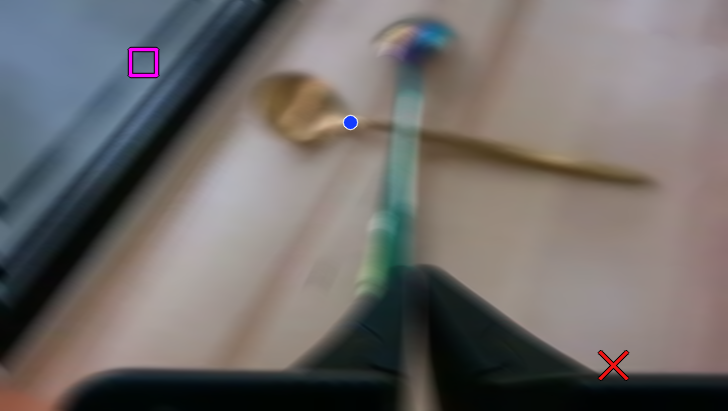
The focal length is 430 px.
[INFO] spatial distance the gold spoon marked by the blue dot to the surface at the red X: 6.0 inches.
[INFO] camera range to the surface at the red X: 5.6 inches.
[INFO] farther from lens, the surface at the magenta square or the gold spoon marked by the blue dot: The surface at the magenta square.
